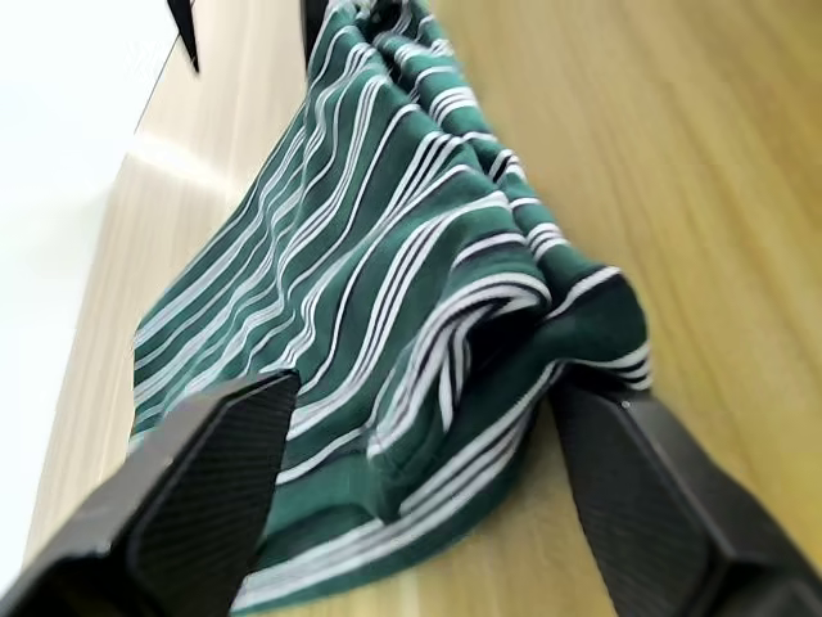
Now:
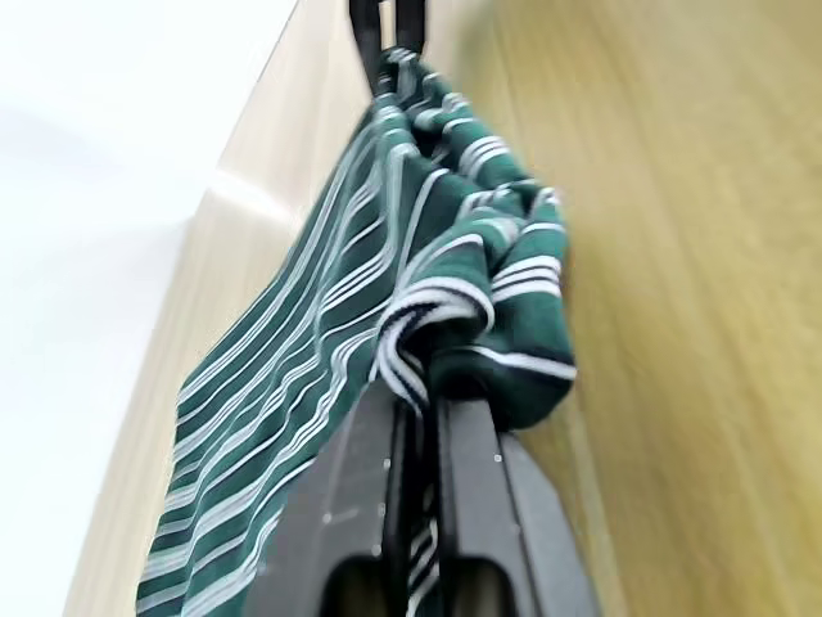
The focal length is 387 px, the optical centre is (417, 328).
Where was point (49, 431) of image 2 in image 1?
out of view
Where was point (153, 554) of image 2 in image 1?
hidden
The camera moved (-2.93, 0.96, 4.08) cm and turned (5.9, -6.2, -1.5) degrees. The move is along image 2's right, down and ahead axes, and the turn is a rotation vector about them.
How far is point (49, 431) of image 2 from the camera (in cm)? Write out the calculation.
In image 1: out of view, so can't triangulate
Depth by eye ≈ 51.1 cm
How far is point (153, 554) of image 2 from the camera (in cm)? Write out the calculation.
In image 1: hidden, so can't triangulate
Depth by eye ≈ 27.2 cm
